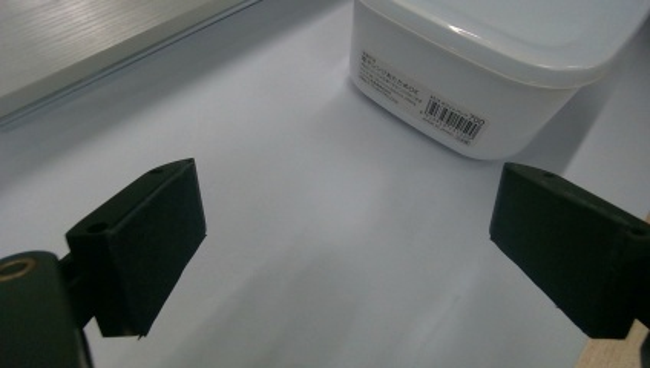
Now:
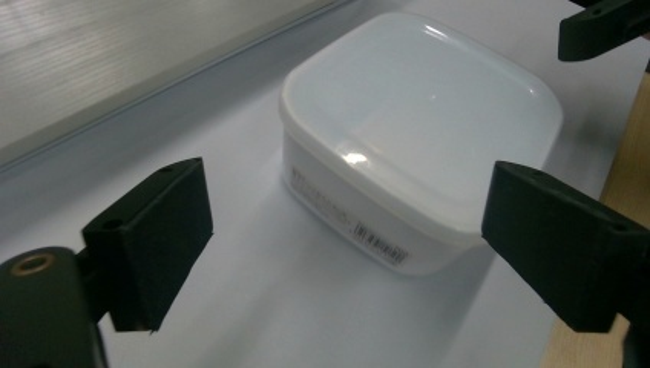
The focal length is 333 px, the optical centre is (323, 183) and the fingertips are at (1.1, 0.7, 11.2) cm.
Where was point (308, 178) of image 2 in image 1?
[379, 58]
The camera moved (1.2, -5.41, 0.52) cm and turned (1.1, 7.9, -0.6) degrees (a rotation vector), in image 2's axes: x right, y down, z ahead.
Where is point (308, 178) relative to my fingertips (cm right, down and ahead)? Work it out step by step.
Match in image 1: (379, 58)
Lens distortion: small
Without the rotation = (379, 58) rotated by (-1.1, -7.9, 0.6) degrees = (334, 67)
Parallax in y = 67 − 178 = -111 px
Pixels from centre = 67 − 183 = -116 px
Depth = (focal length × move down − pixels from centre × move ahead) ÷ parallax = (333 × (-5.41) − (-116) × 0.52) ÷ (-111) = (-1801.53 − (-60.32)) ÷ (-111) = -1741.21 ÷ (-111) = 15.7 cm
Right of the camera = (x − centre x) × depth ÷ focal length = (308 − 323) × 15.7 ÷ 333 = -0.7 cm
Down from the camera = (y − centre y) × depth ÷ focal length = (178 − 183) × 15.7 ÷ 333 = -0.2 cm
Offset = (right, down, depth) − fingertips = (-0.7, -0.2, 15.7) − (1.1, 0.7, 11.2) = (-1.8, -0.9, 4.5) cm
Would closing now pinch that exact spot? no
